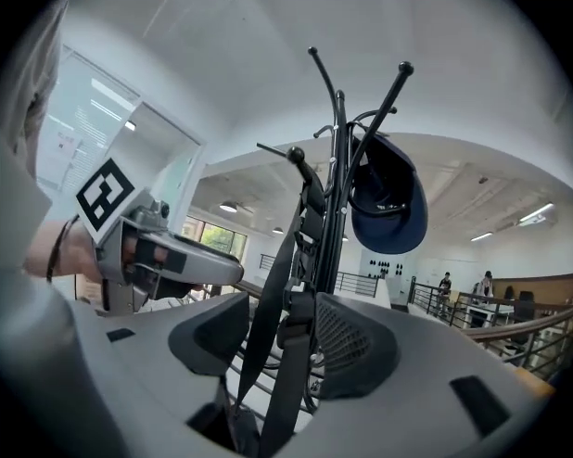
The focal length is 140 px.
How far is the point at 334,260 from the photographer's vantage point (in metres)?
0.198

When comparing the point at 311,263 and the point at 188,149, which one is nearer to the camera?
the point at 311,263

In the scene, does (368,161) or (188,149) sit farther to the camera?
(188,149)

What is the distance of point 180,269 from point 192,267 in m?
0.013

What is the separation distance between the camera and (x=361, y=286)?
536.9cm

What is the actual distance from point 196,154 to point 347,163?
6.089 ft

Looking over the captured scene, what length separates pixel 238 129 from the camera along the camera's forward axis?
155.2 cm

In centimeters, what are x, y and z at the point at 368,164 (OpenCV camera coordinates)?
(18.5, -14.4, 27.4)

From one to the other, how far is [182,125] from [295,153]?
1895 millimetres

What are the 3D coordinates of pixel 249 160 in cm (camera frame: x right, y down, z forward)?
(-37.8, -70.8, 134.2)

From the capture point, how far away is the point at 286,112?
1243mm

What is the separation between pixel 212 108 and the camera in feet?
4.523

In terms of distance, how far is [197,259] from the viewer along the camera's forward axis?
12.3 cm

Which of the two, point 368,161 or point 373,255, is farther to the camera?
point 373,255

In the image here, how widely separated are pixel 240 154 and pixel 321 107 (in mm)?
918

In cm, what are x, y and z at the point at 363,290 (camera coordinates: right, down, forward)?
(327.1, 260.6, 524.5)

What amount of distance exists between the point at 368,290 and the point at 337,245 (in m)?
6.523

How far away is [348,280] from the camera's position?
18.529 feet

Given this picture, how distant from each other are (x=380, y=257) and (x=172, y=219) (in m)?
7.113

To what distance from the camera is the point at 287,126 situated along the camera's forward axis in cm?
113.7

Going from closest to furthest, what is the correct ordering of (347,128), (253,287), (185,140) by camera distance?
(347,128), (253,287), (185,140)

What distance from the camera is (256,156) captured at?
126.1cm

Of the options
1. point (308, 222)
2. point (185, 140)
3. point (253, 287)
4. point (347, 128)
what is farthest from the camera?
point (185, 140)
